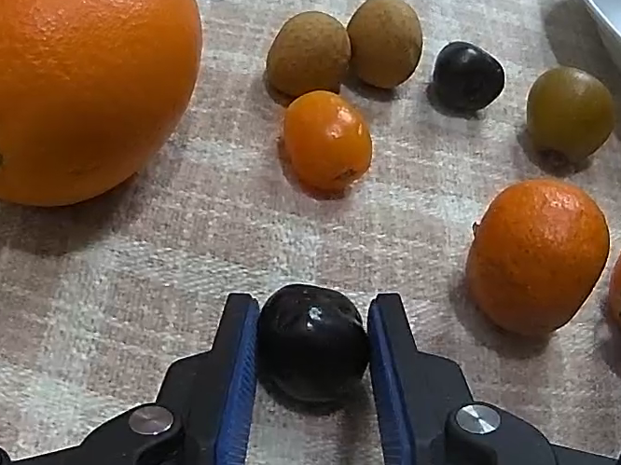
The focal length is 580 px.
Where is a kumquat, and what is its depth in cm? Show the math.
Position in the image: (326, 142)
Edges: (303, 95), (349, 187)
Size in pixels = √((349 - 303)² + (187 - 95)²) = 103 px
Actual size ≈ 2.8 cm
Distance = focal length · actual size / size in pixels = 580 · 2.8 / 103 = 15.8 cm
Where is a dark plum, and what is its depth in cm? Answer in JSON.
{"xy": [312, 353], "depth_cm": 11.0}
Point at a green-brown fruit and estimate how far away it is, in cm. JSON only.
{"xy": [571, 114], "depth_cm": 17.8}
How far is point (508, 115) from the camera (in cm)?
20.4
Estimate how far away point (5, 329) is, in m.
0.11
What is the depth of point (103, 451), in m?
0.07
